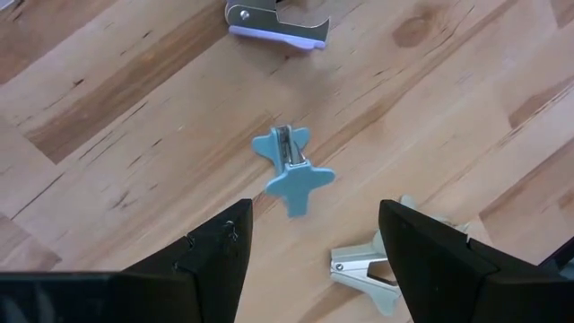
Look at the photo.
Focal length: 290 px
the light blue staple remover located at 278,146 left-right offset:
0.017m left
